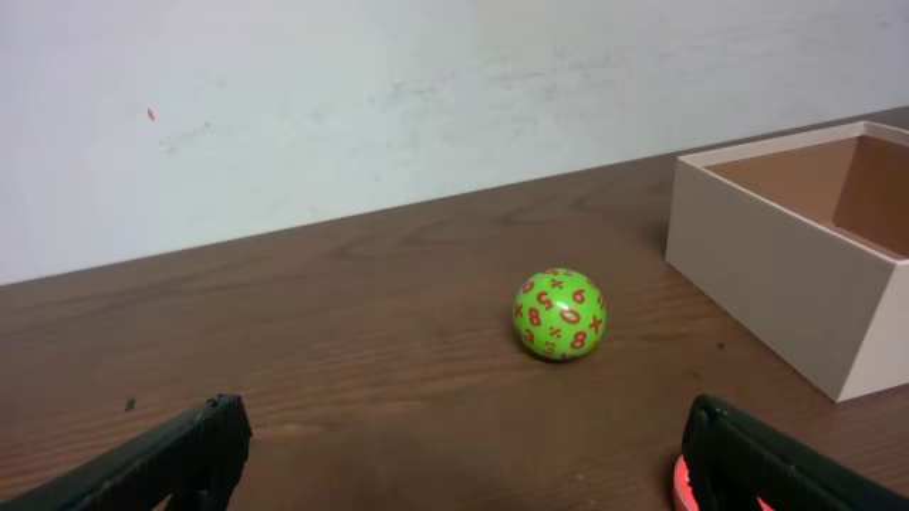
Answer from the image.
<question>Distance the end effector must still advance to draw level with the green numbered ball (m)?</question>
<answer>~0.190 meters</answer>
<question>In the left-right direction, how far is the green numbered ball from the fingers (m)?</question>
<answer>right by 0.069 meters</answer>
